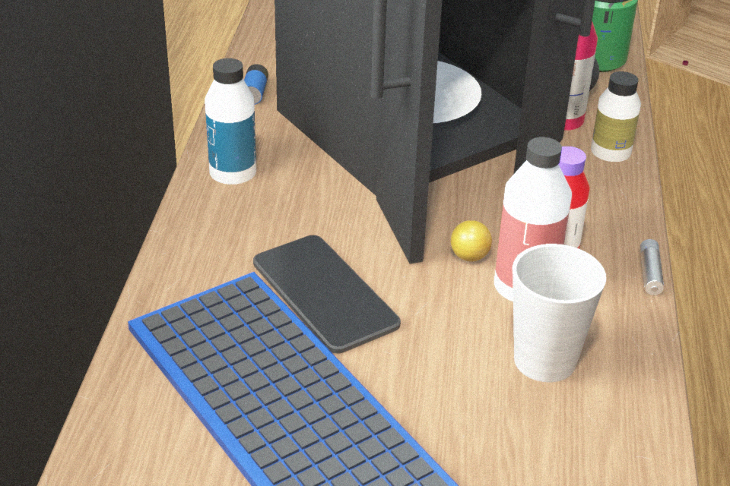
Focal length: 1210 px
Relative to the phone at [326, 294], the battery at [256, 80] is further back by 27.0 centimeters.
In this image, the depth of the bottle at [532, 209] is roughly 106.0 centimeters.
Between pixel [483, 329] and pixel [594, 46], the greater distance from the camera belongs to pixel [594, 46].
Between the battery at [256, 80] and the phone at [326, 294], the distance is 36.8 centimeters.
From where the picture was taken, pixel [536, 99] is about 120.6 centimeters away.
